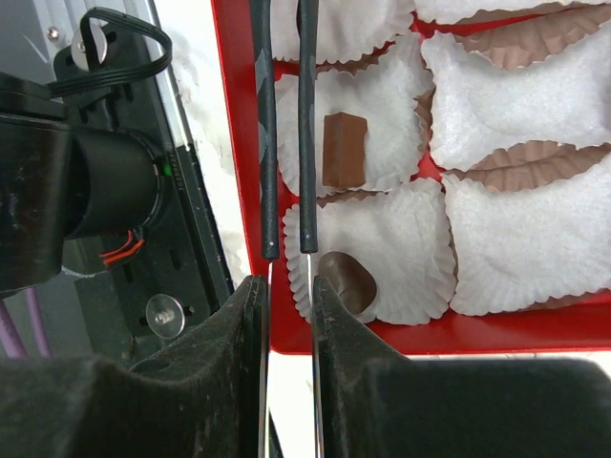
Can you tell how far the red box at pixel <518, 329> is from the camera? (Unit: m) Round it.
Depth: 0.17m.
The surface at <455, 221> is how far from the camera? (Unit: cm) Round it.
The depth is 20cm.
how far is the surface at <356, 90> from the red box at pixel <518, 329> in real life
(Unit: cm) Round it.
Somewhere around 14cm.
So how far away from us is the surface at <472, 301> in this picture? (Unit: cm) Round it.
Roughly 20cm.
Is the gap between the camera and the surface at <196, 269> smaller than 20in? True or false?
true
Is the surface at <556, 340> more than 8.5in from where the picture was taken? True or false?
false
